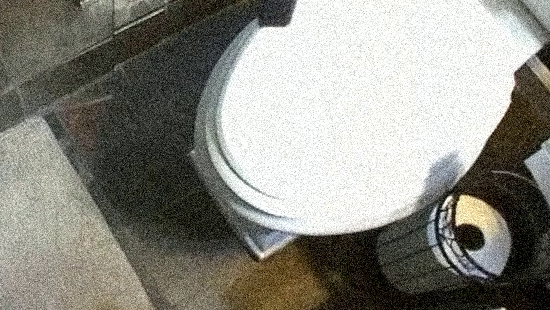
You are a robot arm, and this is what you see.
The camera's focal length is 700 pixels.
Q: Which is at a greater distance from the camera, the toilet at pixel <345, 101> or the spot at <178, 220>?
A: The spot at <178, 220>
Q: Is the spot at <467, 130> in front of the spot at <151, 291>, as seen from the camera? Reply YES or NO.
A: YES
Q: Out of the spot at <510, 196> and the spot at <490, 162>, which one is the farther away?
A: The spot at <490, 162>
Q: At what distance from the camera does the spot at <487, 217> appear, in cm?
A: 112.5 centimetres
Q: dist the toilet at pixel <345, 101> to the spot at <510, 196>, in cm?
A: 29.6 centimetres
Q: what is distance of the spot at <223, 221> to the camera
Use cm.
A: 131.4 centimetres
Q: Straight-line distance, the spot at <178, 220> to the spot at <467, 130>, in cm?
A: 54.0 centimetres
